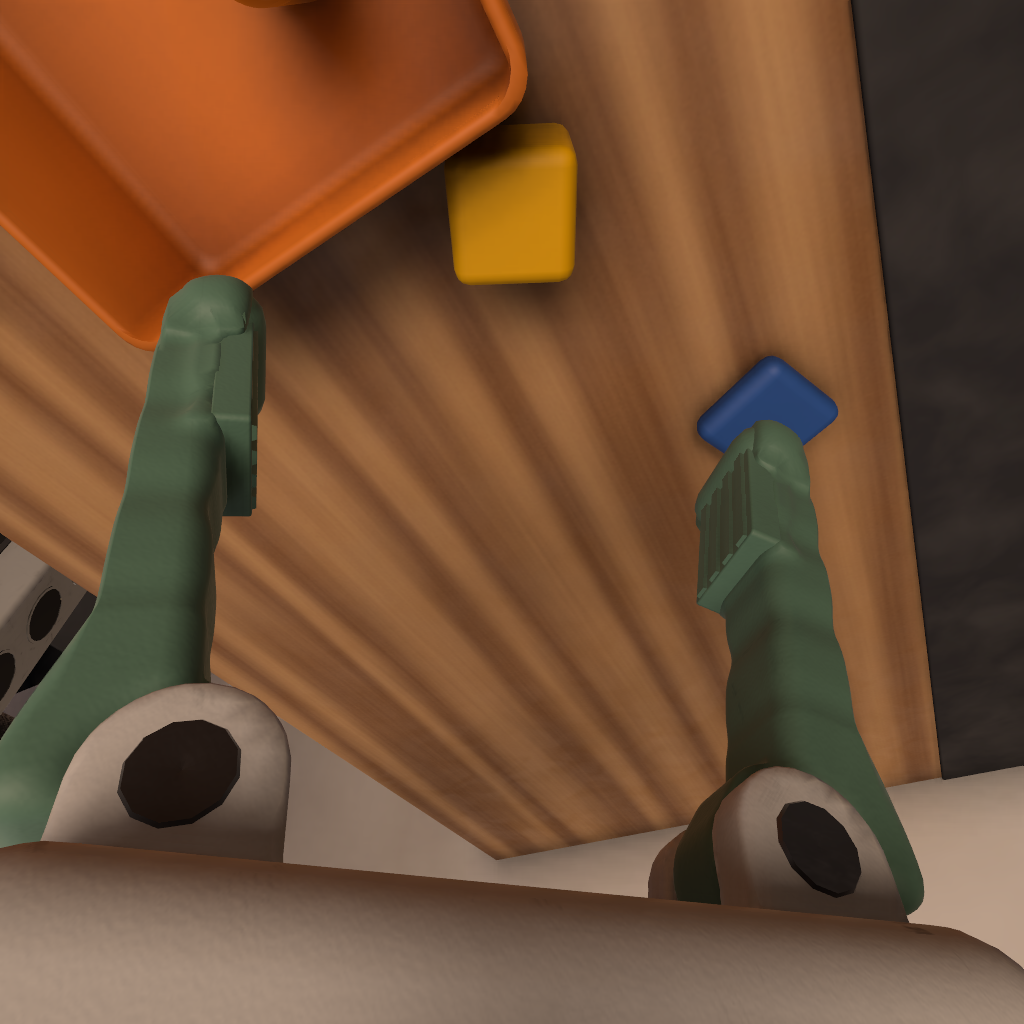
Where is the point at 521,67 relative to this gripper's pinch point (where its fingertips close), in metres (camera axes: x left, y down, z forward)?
(-0.003, -0.079, 0.003)

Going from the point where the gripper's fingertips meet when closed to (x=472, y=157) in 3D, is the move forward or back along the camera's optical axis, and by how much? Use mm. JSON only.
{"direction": "forward", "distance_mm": 32}

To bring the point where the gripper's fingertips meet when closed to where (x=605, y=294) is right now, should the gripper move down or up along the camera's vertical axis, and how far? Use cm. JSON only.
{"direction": "up", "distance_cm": 6.1}

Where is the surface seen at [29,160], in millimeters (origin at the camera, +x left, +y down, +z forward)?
(139, -101, 172)

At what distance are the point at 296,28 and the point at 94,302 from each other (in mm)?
100

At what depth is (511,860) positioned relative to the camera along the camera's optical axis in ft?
2.079

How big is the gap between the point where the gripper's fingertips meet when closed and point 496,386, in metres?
0.130

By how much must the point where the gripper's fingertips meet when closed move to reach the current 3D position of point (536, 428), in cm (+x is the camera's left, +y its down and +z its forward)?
(-1.2, -1.5, 14.0)

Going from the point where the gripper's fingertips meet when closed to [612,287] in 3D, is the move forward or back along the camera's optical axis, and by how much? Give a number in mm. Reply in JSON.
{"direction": "forward", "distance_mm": 97}

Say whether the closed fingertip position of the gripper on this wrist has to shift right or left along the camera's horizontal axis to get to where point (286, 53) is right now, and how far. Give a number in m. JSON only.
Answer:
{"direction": "left", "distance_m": 0.066}

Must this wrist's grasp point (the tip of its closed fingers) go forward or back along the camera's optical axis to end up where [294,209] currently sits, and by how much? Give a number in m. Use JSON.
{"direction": "forward", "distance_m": 0.074}

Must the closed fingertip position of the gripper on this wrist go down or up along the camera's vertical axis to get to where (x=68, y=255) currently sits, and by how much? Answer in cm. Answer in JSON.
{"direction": "up", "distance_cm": 5.1}

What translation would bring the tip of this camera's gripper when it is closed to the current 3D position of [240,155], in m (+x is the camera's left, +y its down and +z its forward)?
(0.088, -0.095, 0.064)

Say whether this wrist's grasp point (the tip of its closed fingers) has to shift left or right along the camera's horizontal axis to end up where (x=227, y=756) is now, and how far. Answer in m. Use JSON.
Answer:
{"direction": "left", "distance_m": 0.024}

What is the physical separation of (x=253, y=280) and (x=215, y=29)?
0.078 meters

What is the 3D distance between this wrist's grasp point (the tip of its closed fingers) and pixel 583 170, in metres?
0.119

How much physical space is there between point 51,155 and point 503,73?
0.451ft

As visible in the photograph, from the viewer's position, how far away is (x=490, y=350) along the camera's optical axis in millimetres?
248

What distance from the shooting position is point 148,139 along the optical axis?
195mm

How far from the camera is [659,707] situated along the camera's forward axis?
43.4cm
